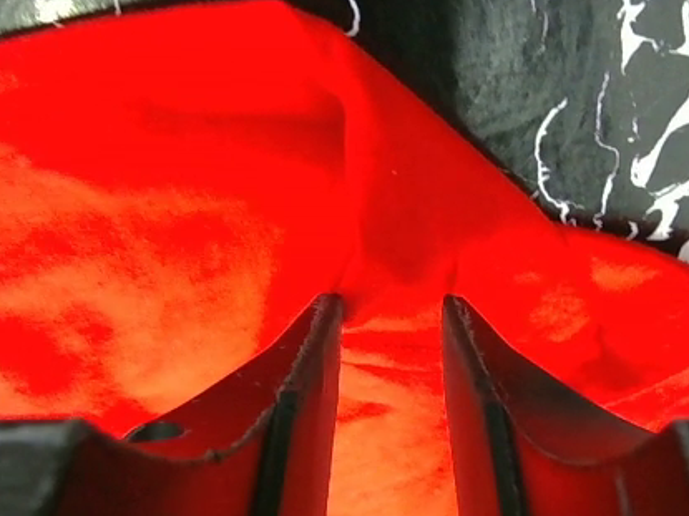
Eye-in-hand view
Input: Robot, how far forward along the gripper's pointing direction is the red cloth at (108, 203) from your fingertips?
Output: 1.6 centimeters
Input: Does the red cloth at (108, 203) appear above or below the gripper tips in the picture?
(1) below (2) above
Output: 2
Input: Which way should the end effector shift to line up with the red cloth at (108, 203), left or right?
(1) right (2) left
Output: 2
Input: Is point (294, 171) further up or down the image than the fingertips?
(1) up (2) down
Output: 1
